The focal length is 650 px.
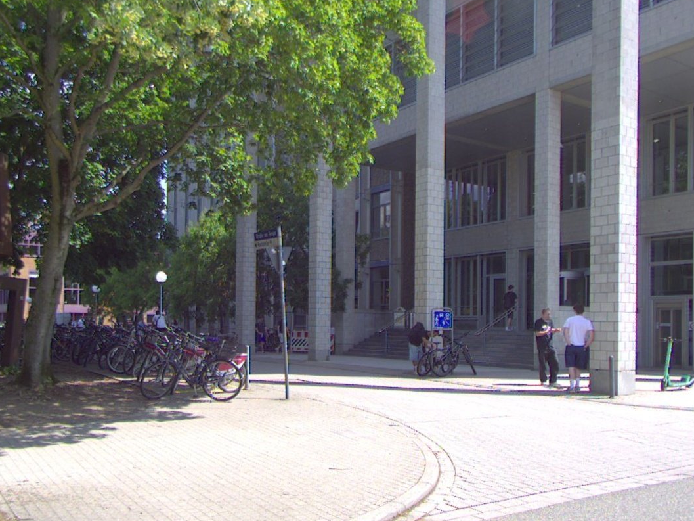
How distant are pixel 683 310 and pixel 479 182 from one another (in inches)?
422

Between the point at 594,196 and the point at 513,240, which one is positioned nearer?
the point at 594,196

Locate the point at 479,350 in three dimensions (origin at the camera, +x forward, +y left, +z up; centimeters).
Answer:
(2464, -485, -324)

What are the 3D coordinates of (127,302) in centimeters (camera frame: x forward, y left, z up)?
(4911, 1731, -310)

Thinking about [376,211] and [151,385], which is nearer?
[151,385]

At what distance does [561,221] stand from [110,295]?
34273 millimetres

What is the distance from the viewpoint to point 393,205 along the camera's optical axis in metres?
37.0

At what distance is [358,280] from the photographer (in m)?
38.5

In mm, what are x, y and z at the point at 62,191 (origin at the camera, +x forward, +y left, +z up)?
(10058, 4584, 1087)

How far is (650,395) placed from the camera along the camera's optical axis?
44.7 ft

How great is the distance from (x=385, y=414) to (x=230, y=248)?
23537mm

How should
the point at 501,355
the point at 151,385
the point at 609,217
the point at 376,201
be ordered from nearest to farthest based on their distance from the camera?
the point at 151,385 → the point at 609,217 → the point at 501,355 → the point at 376,201

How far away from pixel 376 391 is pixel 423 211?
7.74 meters

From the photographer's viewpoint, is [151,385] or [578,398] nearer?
[151,385]

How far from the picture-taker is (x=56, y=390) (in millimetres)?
9951

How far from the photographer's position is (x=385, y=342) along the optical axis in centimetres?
2898

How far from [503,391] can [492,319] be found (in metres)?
17.9

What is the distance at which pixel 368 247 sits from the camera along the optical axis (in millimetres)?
38965

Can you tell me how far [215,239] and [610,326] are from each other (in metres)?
22.7

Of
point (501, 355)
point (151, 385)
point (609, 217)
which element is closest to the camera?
point (151, 385)

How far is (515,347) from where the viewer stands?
2403 centimetres

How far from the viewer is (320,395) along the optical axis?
1158 centimetres

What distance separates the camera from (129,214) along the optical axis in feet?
61.8
